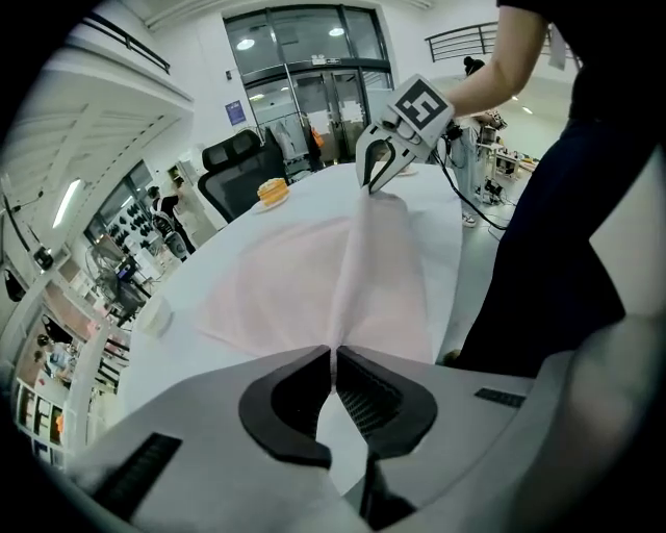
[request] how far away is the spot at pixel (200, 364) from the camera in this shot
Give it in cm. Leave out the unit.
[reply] 16.8
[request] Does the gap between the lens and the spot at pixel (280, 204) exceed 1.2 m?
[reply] no
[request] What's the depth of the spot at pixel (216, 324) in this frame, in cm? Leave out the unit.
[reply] 21.5
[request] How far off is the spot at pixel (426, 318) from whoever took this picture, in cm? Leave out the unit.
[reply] 15.7
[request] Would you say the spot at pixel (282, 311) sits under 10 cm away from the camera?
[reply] no
